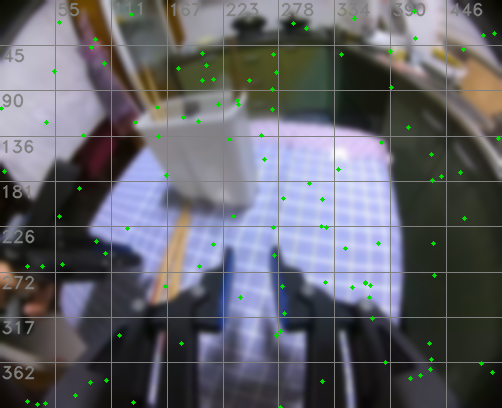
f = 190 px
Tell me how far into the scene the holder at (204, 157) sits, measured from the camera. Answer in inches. 8.8 inches
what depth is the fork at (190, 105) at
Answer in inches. 8.9 inches
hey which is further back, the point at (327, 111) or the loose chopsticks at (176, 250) the point at (327, 111)
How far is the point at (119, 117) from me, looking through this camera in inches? 37.5 inches
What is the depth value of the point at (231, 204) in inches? 12.1 inches
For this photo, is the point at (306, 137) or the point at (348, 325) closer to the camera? the point at (348, 325)
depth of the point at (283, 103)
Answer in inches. 62.6 inches
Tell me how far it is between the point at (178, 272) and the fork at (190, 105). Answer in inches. 9.2 inches
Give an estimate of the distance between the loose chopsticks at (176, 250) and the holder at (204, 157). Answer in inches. 5.8 inches
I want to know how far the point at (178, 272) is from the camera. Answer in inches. 9.9 inches
